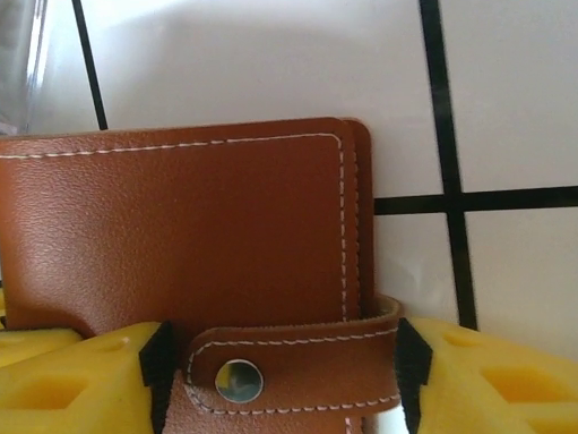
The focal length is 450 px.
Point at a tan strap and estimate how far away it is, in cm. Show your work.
Position in the image: (334, 366)
Edges: (188, 391), (394, 351)
Size in the image = √((394 − 188)² + (391 − 351)²) = 210 px
True size ≈ 4.3 cm
Distance = focal length × true size / size in the image = 450 × 4.3 / 210 = 9.2 cm
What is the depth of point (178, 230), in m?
0.091
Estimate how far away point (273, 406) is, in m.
0.091
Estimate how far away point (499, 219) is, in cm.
8.8
